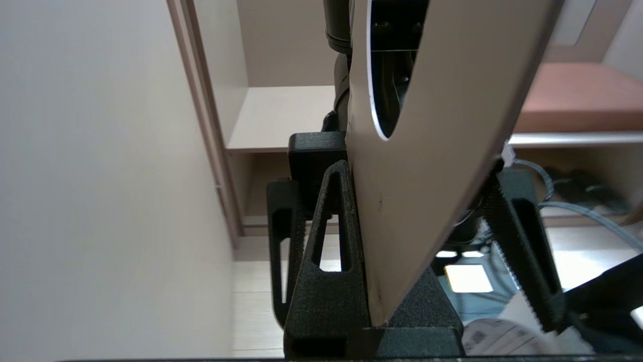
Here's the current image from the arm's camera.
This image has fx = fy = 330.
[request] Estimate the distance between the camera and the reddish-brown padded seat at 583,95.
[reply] 1174 mm.
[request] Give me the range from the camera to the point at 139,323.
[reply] 515 mm.
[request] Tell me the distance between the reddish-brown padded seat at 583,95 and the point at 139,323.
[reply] 1489 mm.
